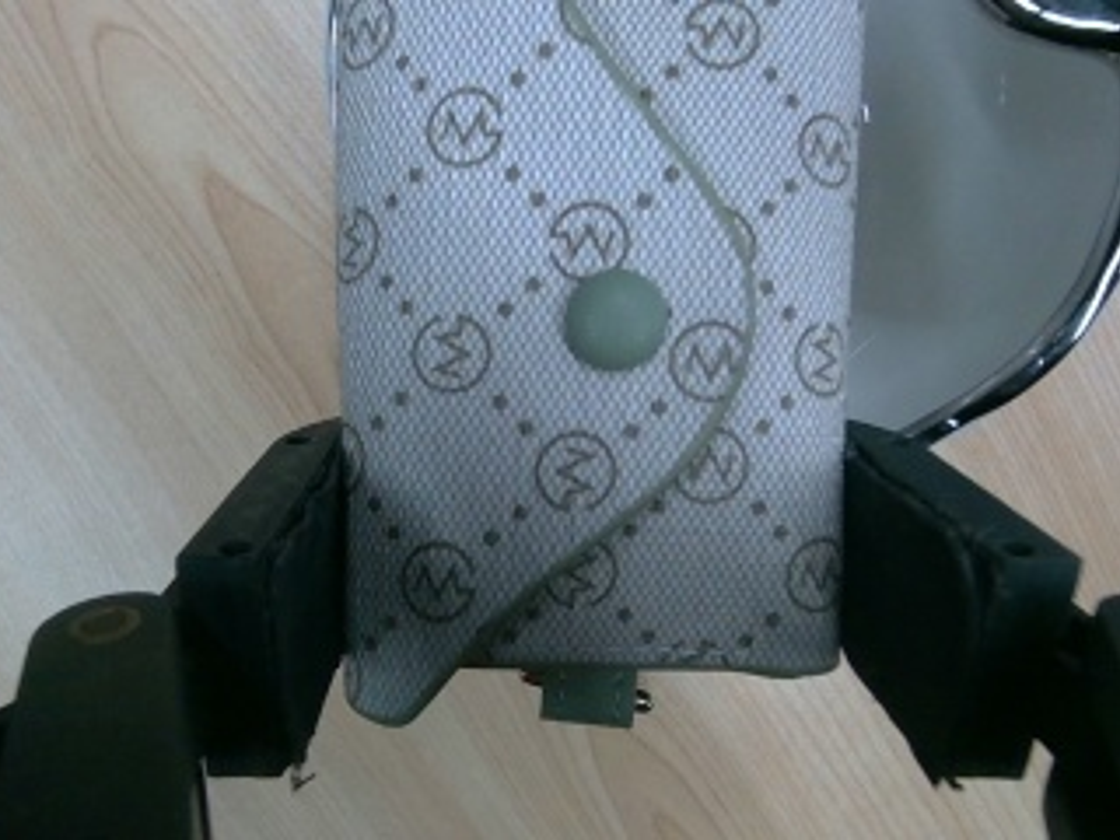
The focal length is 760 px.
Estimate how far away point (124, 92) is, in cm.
18.9
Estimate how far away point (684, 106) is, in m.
0.078
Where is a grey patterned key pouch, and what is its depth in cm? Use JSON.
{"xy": [593, 243], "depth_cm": 8.0}
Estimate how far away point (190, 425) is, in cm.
20.0
